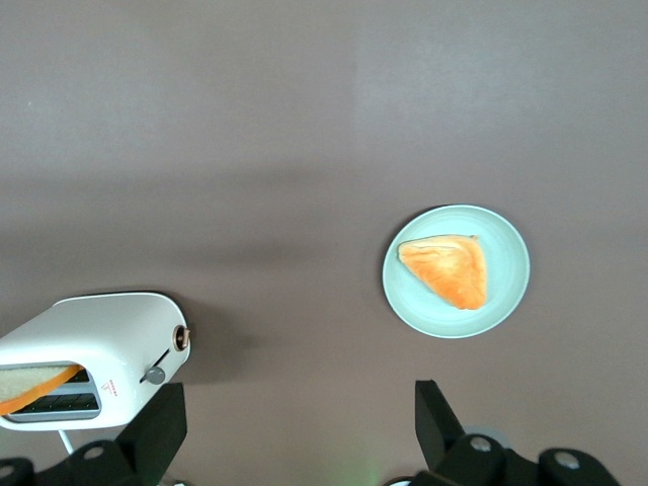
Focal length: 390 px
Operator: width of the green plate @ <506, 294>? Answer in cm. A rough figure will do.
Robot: About 20 centimetres
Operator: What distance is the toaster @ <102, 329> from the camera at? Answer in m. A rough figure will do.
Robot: About 0.50 metres
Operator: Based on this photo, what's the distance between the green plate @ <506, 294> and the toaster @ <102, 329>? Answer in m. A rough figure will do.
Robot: About 0.55 metres
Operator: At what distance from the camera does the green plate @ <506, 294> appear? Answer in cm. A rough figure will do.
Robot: About 55 centimetres
